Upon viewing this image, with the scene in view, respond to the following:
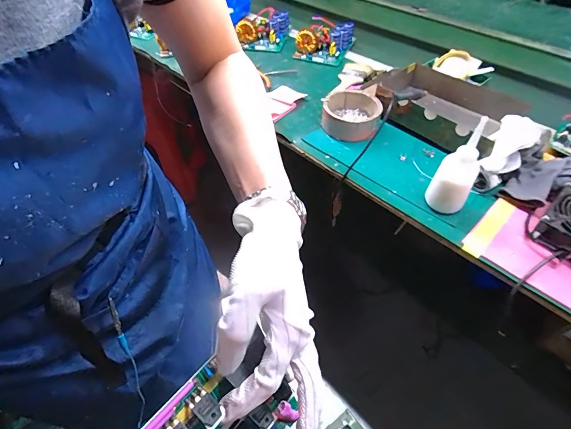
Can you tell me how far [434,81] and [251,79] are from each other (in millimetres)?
638

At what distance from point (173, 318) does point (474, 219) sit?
53.1 centimetres

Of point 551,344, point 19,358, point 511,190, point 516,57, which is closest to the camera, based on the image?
point 19,358

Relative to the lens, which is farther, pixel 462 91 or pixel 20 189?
pixel 462 91

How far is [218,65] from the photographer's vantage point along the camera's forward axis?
34.0cm

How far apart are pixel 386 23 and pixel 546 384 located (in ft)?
4.802

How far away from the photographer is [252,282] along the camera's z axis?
0.722 feet

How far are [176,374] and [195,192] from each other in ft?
1.309

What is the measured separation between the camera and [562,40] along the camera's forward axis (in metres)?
1.119

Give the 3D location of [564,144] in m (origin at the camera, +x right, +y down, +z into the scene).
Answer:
(0.573, -0.144, 0.685)

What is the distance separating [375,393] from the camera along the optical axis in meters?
1.062

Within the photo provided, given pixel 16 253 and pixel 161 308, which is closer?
pixel 16 253

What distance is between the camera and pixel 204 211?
2.596ft

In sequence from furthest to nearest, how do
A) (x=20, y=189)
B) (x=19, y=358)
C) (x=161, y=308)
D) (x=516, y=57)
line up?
(x=516, y=57)
(x=161, y=308)
(x=19, y=358)
(x=20, y=189)

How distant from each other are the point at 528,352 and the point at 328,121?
3.817 ft

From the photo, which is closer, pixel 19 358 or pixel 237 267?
pixel 237 267

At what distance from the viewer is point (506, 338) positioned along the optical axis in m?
1.255

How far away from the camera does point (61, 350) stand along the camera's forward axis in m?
0.349

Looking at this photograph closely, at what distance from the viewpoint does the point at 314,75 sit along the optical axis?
94.2 centimetres

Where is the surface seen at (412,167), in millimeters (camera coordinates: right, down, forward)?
(256, -95, 670)

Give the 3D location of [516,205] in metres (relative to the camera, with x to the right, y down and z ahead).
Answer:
(0.408, -0.015, 0.587)

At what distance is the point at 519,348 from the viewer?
1.230m

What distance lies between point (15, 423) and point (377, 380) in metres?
1.003
